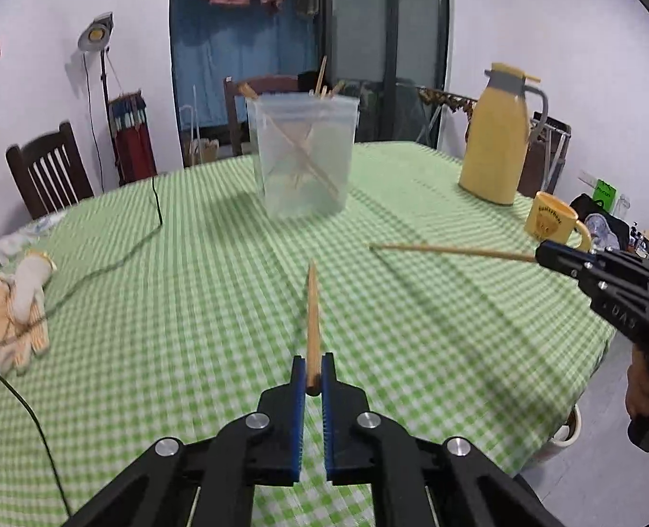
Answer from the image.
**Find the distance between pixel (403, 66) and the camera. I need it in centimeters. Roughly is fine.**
It's about 209 centimeters away.

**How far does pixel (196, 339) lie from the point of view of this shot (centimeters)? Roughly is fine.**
Pixel (196, 339) sits about 24 centimeters away.

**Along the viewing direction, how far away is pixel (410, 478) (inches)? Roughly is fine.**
Close to 2 inches.

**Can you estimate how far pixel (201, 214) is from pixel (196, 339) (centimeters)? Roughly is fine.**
The distance is about 26 centimeters.

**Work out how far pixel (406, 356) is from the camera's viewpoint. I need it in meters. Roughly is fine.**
Maybe 0.24 meters.

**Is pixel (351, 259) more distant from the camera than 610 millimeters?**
no

